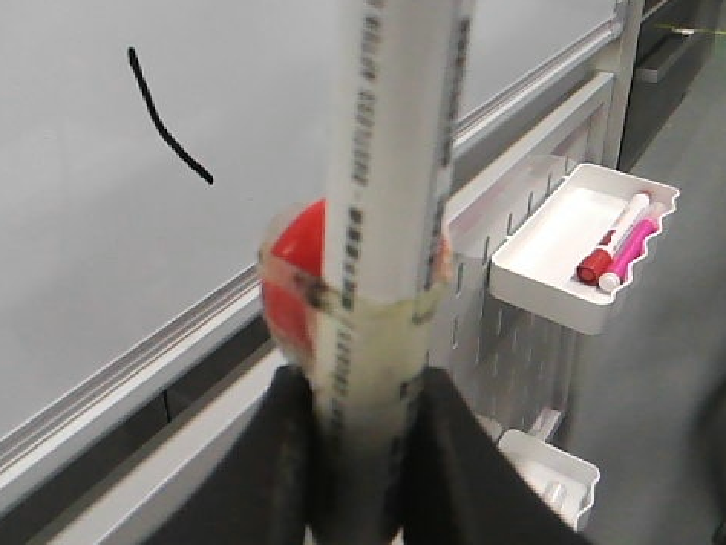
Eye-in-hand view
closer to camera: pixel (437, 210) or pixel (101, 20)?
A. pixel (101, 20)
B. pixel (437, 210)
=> B
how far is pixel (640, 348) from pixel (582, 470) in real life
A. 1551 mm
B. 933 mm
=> B
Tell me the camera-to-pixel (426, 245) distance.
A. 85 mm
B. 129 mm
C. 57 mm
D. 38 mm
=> A
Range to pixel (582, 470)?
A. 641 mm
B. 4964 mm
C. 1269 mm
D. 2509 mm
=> A
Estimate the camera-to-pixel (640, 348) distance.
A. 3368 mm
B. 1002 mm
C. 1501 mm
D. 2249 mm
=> C
